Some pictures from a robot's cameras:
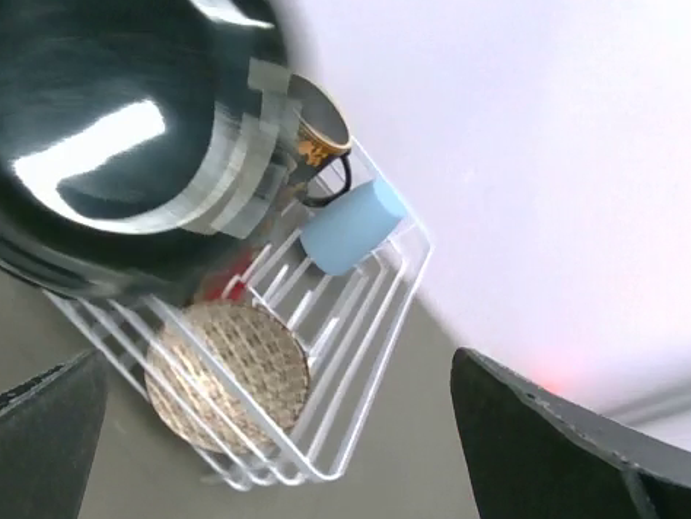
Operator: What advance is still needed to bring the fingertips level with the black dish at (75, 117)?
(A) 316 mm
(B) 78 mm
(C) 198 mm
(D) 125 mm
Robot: (B)
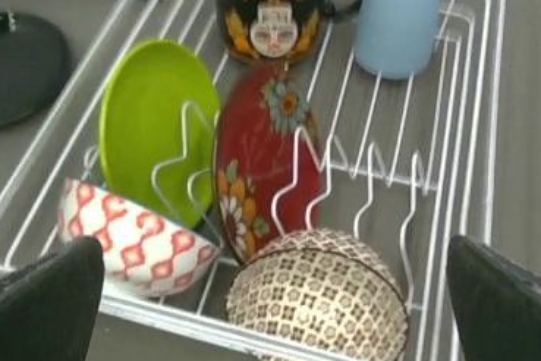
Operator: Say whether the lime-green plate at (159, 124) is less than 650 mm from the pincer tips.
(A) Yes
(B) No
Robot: (A)
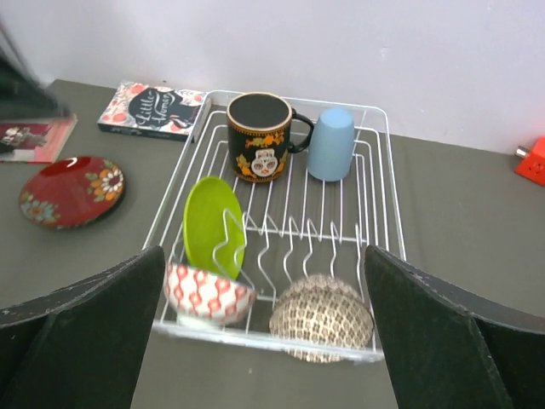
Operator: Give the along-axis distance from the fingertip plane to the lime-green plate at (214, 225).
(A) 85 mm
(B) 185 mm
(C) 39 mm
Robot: (B)
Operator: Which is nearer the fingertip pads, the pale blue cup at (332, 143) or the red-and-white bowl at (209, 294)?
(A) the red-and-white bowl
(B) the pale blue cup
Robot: (A)
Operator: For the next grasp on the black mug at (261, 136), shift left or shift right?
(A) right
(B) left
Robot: (B)
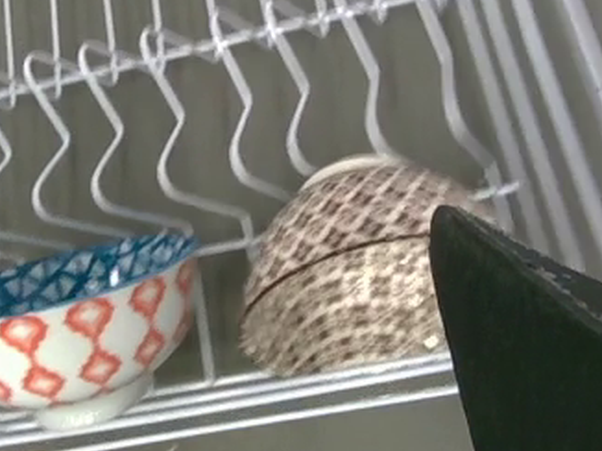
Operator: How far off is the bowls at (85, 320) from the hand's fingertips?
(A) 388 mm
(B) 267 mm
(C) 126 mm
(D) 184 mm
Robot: (C)
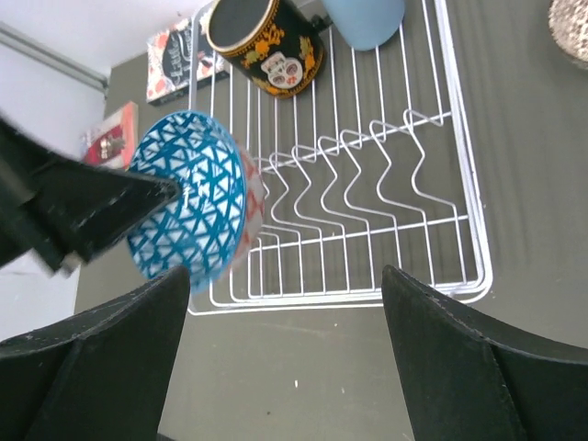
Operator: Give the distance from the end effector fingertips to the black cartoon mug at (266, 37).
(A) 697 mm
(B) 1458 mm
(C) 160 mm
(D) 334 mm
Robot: (D)
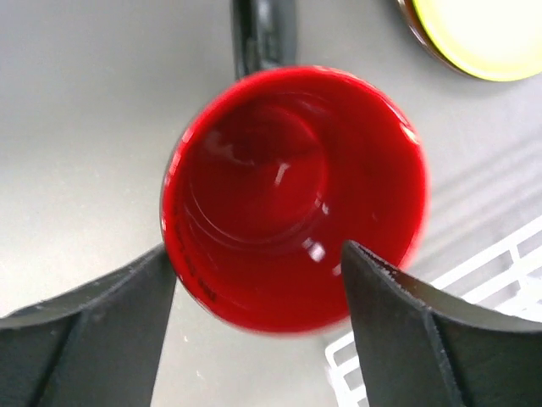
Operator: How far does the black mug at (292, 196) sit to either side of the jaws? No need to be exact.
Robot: 17 mm right.
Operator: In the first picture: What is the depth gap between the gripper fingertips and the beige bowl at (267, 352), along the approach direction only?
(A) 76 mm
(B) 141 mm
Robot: (B)
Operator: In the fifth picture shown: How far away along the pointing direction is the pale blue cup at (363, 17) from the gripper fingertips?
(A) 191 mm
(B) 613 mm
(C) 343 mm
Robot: (C)
